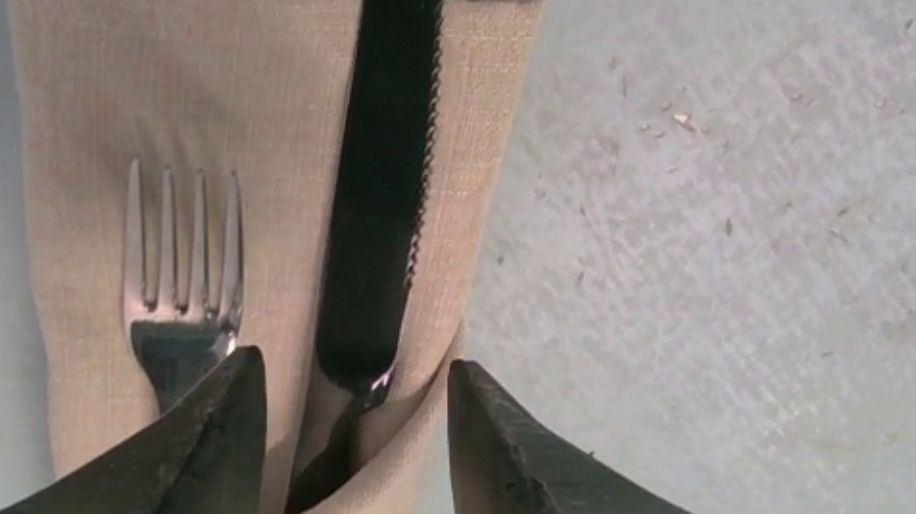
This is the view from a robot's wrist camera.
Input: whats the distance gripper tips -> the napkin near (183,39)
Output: about 6.6 cm
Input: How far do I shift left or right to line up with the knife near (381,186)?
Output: 0.6 cm right
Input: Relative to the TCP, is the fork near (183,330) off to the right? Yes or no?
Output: no
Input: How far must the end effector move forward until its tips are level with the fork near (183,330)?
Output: about 2.7 cm
